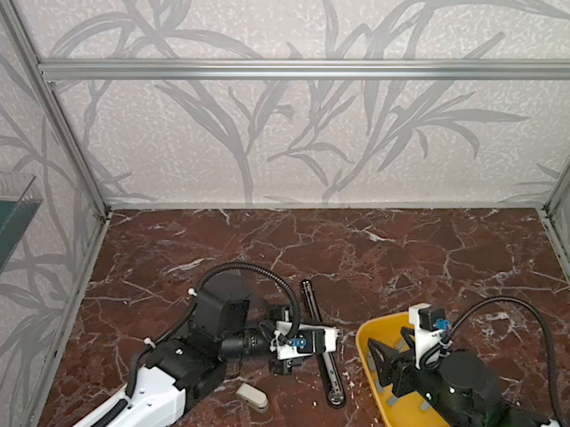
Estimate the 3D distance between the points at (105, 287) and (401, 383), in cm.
71.6
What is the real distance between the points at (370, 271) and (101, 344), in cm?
60.8
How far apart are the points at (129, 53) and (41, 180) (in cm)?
33.3
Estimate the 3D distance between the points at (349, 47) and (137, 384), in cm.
75.3
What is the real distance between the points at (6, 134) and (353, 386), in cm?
82.1
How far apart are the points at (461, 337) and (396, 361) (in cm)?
34.2
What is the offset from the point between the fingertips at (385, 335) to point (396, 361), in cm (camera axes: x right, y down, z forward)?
0.2, 2.2, -9.0
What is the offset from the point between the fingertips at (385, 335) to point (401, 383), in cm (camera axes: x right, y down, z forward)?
0.7, 5.4, -9.5
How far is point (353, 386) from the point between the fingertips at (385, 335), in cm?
17.6
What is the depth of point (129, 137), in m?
1.109
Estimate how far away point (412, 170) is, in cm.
120.8
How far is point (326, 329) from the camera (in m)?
0.622
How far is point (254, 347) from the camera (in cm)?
65.1
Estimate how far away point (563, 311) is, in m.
1.052
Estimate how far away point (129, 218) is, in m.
1.216
